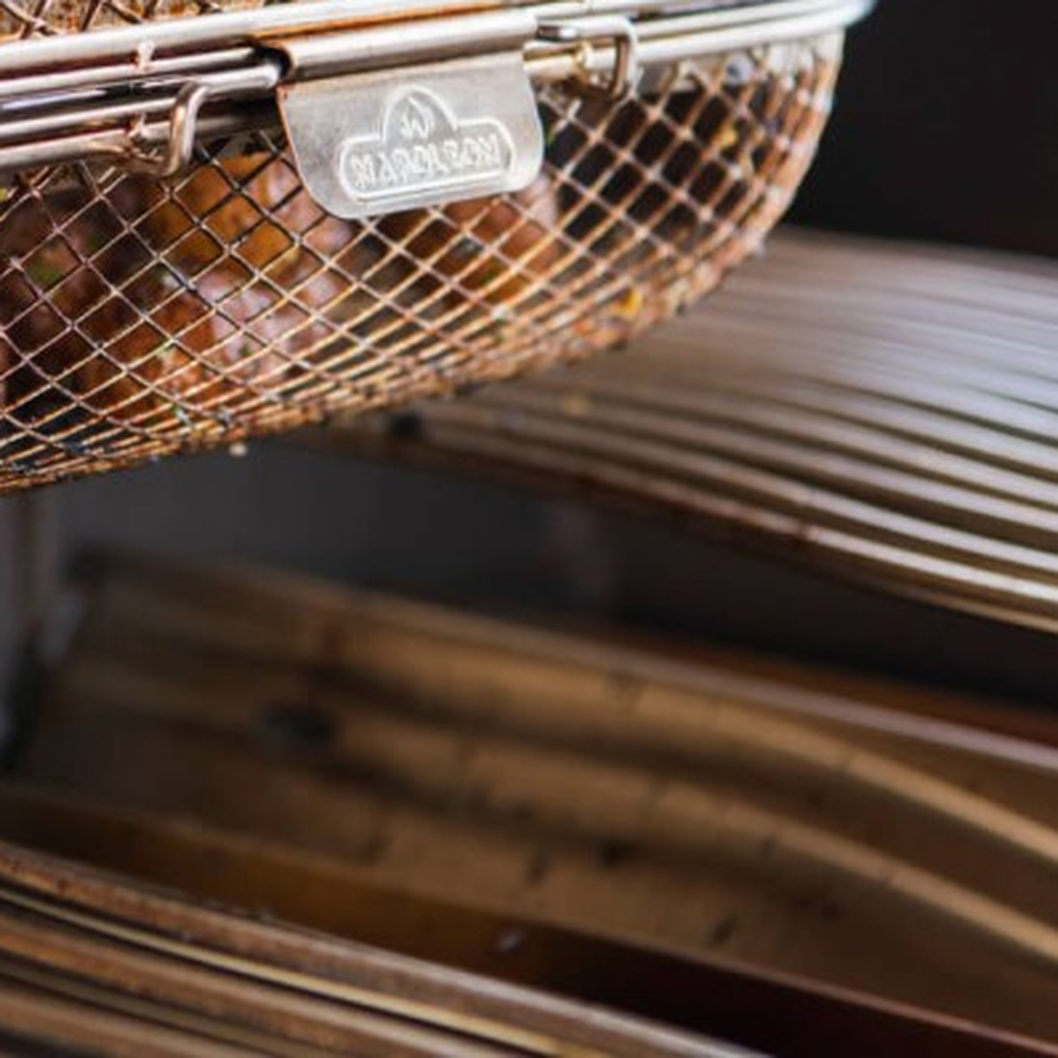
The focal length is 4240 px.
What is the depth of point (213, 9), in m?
0.61
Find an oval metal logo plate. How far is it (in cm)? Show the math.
Location: (413, 134)
Edges: (288, 147), (543, 126)
Span in the image = sqrt((543 - 288)**2 + (147 - 126)**2) = 256 px
True span ~ 3.7 cm
Distance from the camera = focal length * true span / span in the image = 4240 * 3.7 / 256 = 61.3 cm
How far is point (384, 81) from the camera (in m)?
0.61
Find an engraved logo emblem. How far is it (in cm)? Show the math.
Location: (431, 152)
Edges: (338, 152), (535, 152)
Span in the image = 535 - 338 = 197 px
True span ~ 2.9 cm
Distance from the camera = focal length * true span / span in the image = 4240 * 2.9 / 197 = 62.4 cm
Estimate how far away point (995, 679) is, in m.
0.91
